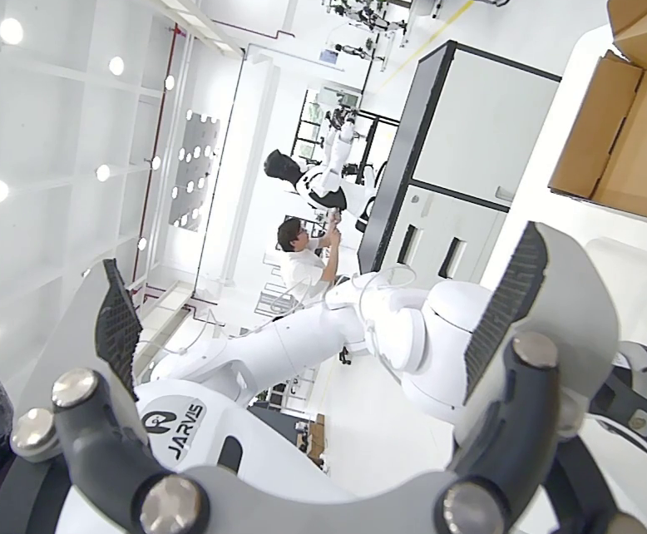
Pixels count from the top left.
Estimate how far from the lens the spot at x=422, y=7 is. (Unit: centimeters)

About 424.5 centimeters

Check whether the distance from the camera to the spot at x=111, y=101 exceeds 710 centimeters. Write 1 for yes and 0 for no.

0

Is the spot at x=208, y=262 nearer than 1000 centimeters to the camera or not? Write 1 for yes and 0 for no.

1

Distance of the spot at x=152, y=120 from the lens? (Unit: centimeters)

About 577.3 centimeters

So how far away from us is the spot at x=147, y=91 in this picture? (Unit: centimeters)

About 533.9 centimeters

